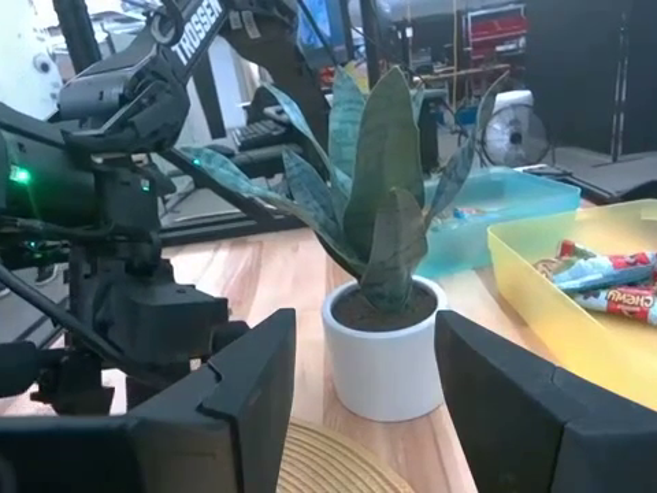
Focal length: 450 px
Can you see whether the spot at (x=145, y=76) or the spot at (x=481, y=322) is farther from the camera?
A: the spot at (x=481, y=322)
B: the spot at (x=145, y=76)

A

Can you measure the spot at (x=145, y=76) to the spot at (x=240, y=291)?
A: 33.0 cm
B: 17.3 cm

A

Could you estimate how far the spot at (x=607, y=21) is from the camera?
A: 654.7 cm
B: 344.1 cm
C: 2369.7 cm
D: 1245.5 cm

B

